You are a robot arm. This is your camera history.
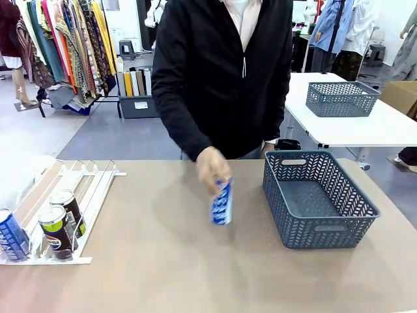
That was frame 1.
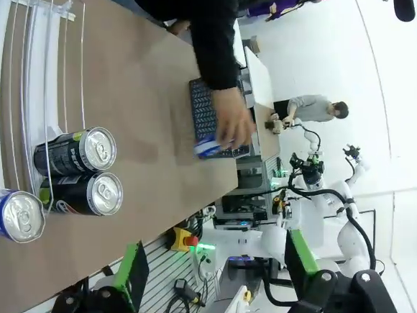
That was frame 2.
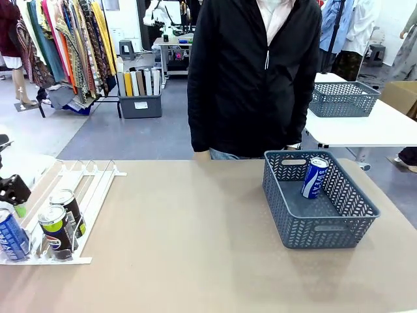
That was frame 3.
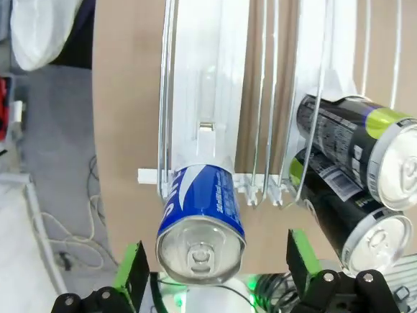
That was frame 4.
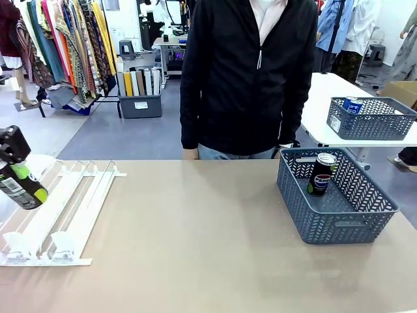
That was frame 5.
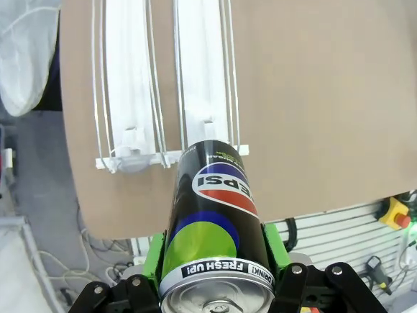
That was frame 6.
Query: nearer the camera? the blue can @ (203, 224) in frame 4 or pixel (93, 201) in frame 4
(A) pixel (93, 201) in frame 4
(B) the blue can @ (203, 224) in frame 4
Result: B
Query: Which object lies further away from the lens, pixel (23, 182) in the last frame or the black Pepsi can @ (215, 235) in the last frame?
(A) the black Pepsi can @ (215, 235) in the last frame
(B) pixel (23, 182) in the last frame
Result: B
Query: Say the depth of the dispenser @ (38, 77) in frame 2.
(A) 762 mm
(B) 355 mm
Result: B
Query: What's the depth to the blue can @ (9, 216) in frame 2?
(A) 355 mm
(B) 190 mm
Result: B
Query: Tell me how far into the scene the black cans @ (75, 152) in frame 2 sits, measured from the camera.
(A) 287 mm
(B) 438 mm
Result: A
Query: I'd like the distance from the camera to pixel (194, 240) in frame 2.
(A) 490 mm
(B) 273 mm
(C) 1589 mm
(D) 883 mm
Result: D
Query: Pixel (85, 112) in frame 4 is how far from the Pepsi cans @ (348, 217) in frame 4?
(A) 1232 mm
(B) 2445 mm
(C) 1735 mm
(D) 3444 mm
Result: A
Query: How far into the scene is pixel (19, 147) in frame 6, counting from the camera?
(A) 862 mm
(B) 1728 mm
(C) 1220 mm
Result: C
